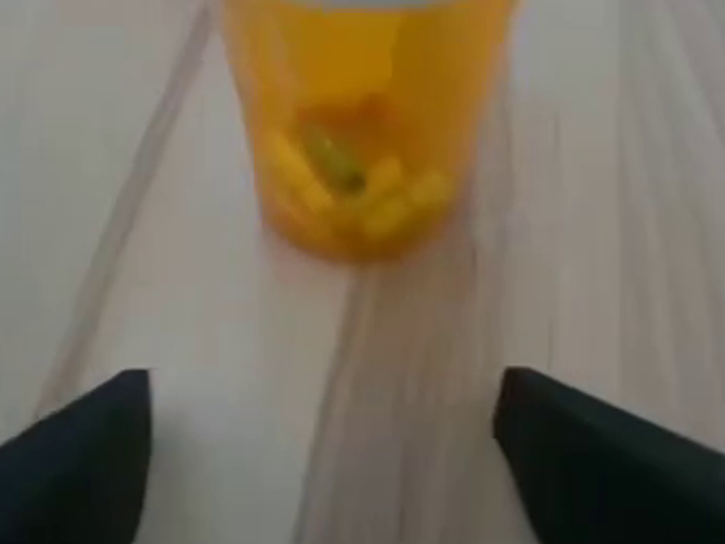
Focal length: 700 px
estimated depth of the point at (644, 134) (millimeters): 141
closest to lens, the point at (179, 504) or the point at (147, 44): point at (179, 504)
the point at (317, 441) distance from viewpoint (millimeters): 109
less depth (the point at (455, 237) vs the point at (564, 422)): point at (564, 422)
